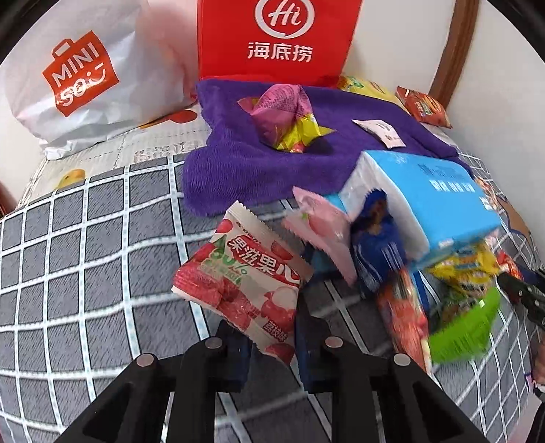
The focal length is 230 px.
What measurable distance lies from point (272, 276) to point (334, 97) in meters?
0.330

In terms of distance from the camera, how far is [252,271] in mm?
102

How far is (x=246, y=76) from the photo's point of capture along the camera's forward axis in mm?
281

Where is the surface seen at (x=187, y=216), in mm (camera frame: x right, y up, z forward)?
(-62, 4, 158)

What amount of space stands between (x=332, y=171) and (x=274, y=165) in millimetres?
48

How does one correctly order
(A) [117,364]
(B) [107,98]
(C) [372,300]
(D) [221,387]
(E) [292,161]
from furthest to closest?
(B) [107,98], (E) [292,161], (C) [372,300], (A) [117,364], (D) [221,387]

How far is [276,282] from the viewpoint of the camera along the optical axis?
0.340 feet

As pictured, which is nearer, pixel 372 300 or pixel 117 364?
pixel 117 364

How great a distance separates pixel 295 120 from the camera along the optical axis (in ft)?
0.653

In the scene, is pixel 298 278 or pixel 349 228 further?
pixel 349 228

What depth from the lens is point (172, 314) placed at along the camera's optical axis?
0.114 metres

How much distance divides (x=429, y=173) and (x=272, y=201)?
12.8cm

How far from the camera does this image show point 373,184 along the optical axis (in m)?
0.146

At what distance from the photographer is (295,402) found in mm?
89

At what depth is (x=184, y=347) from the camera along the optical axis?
0.339 feet

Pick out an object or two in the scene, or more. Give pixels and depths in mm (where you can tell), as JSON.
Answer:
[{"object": "white bag", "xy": [78, 72]}, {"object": "grey checked bedcover", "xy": [93, 263], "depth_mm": 123}, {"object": "purple towel", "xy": [239, 164], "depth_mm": 149}, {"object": "red paper bag", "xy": [280, 32]}, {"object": "dark blue packet", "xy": [379, 244], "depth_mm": 115}, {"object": "pink packet", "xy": [324, 230], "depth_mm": 128}]

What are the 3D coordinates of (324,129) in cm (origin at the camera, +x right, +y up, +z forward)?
(4.9, 8.9, 19.8)

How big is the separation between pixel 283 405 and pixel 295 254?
8.4cm
